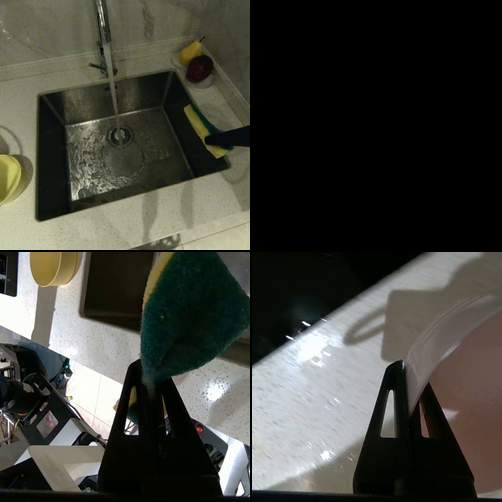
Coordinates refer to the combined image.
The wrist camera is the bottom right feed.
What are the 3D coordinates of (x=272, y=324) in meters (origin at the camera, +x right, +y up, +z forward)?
(-0.085, 0.043, 0.184)

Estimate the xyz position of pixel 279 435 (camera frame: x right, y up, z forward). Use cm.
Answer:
(-9.6, -5.8, 22.3)

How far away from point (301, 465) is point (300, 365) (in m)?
0.11

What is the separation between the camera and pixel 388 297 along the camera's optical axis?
17.9cm

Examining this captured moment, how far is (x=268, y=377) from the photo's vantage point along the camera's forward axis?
0.661ft

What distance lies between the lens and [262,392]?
20.7cm

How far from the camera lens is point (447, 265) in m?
0.17

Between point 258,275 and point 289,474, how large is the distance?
19.3 cm

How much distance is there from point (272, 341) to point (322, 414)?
0.08 meters

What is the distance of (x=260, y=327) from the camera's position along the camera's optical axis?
0.18 meters

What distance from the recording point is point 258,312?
0.592ft

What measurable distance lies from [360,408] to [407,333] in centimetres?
8.1

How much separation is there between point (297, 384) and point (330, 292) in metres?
0.09

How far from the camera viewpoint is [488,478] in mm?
152

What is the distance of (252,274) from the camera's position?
0.17 meters

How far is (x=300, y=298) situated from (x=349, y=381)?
78 mm

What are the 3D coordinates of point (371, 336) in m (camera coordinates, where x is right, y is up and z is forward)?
(-0.004, 0.034, 0.189)

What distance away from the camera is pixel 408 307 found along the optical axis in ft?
0.60
